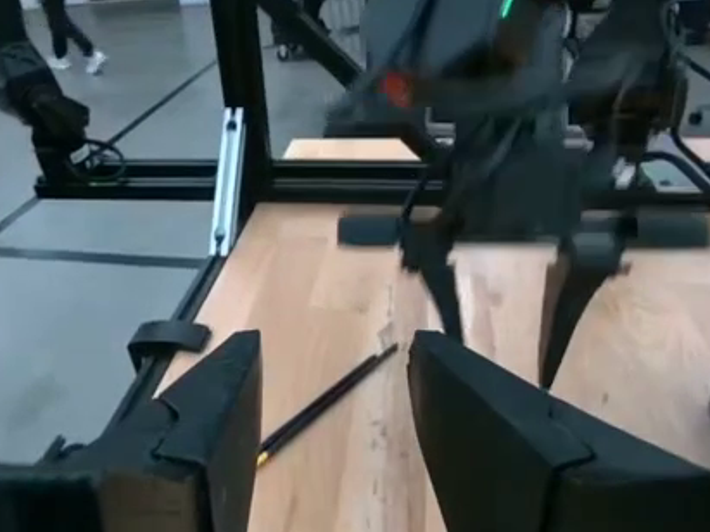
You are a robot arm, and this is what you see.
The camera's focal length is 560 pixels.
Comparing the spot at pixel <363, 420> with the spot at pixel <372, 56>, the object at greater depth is the spot at pixel <363, 420>.
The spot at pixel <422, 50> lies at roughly 23.7 cm from the camera.
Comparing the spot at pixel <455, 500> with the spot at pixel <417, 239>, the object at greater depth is the spot at pixel <417, 239>.
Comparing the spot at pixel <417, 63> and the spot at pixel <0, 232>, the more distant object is the spot at pixel <0, 232>.
